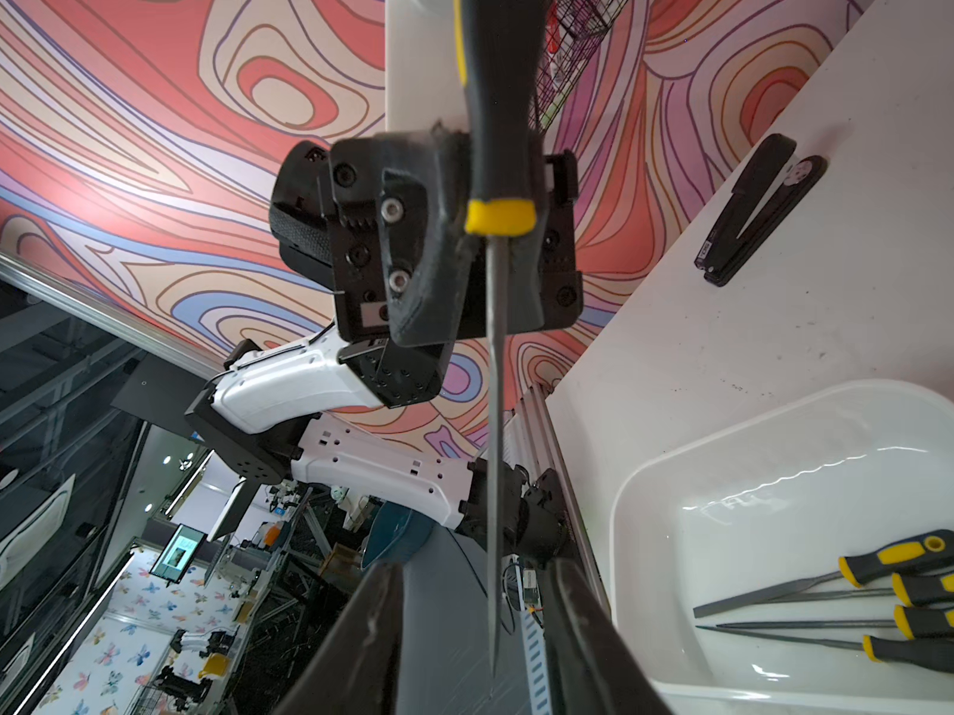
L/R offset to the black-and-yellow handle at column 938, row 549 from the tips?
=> 263 millimetres to the right
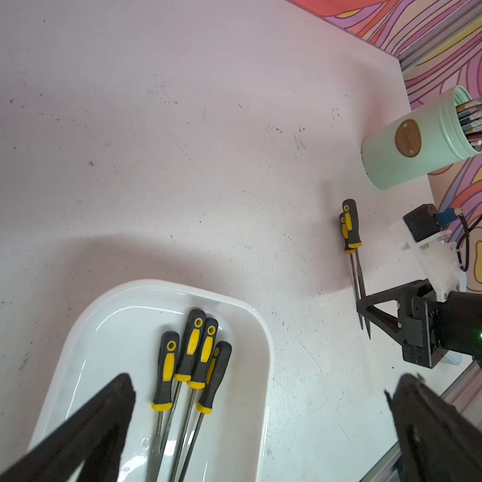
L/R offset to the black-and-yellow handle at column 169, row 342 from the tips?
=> 86 millimetres to the left
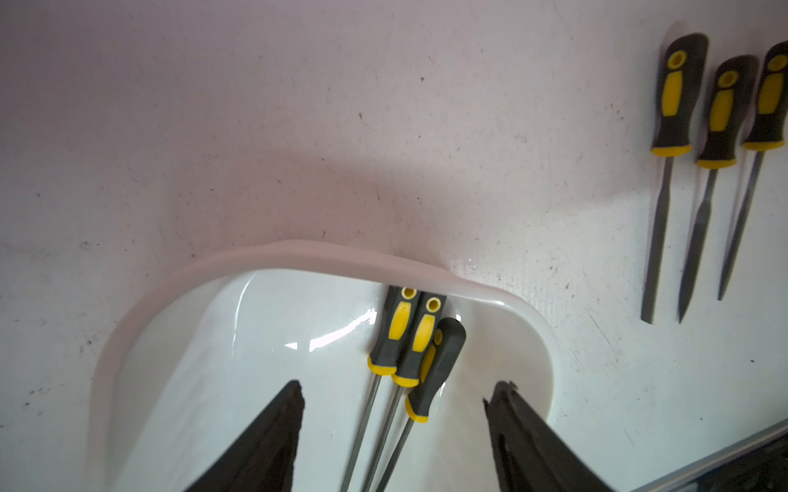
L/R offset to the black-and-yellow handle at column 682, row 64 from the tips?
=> 164 millimetres to the right
